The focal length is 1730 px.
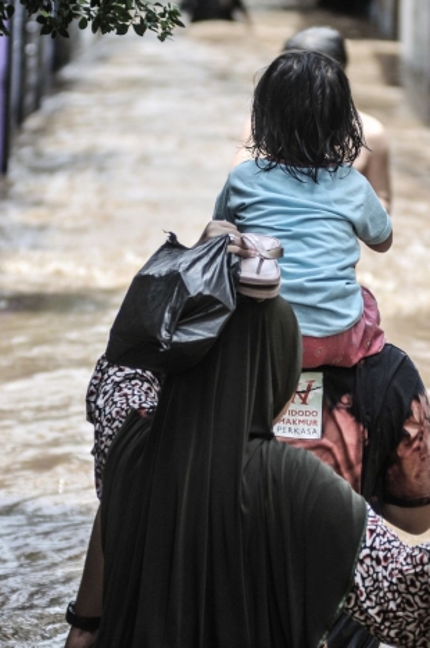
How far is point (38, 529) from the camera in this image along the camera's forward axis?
6.01 m

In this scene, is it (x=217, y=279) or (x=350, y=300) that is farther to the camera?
(x=350, y=300)

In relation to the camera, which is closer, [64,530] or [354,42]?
[64,530]

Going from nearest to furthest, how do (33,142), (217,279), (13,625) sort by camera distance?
(217,279), (13,625), (33,142)

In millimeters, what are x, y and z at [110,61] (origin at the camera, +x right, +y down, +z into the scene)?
(-1325, -3319, 22000)

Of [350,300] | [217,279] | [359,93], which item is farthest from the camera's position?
[359,93]

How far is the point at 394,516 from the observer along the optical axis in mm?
4389

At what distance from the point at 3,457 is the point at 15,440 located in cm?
24

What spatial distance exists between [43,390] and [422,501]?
382cm

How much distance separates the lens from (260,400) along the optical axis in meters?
3.52

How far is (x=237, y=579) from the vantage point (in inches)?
139

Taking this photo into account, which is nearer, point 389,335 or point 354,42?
point 389,335

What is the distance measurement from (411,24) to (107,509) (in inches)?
743

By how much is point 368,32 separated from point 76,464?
1980 centimetres

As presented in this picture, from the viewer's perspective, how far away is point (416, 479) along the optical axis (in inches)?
169

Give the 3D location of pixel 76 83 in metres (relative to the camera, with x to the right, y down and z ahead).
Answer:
(-1.58, -2.75, 19.93)

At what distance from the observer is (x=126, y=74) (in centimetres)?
2079

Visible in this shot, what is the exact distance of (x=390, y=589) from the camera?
11.4 ft

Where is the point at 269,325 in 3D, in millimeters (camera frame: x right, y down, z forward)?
(111, 3, 3502)

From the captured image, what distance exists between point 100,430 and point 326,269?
0.65m

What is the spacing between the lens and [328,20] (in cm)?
2660

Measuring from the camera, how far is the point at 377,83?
20140 mm

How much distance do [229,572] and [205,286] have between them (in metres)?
0.60
